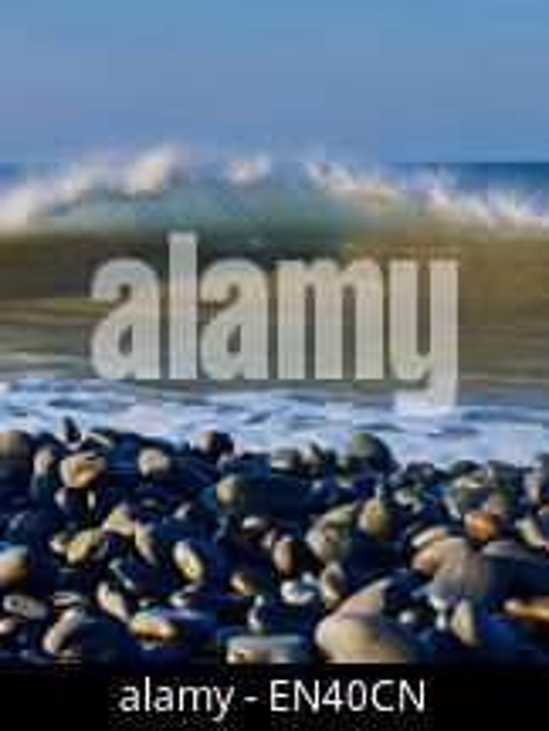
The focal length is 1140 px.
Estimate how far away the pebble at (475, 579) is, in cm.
233.0
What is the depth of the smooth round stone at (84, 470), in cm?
303.5
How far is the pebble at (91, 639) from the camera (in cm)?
213.3
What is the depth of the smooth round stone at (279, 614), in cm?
225.2
